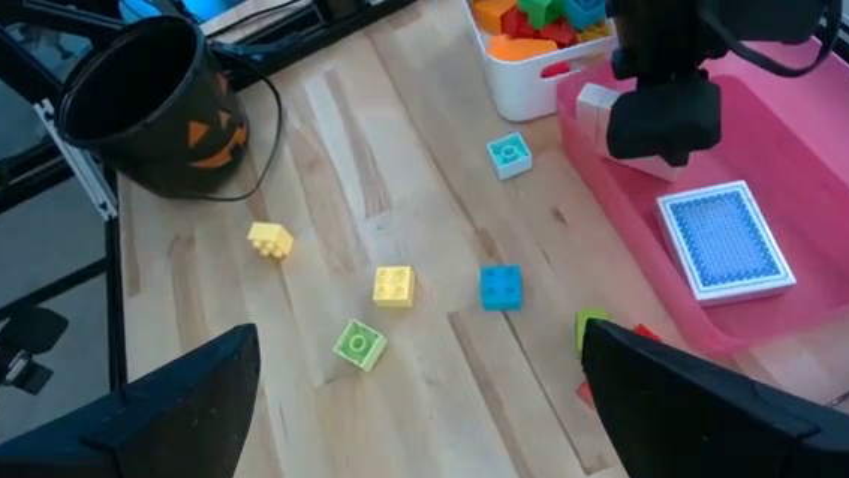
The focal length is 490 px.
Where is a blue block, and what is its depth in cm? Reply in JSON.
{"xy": [500, 277], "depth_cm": 40.2}
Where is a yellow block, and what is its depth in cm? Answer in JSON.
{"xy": [394, 286], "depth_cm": 42.8}
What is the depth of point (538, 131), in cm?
48.1
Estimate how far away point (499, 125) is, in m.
0.50
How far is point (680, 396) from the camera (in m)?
0.08
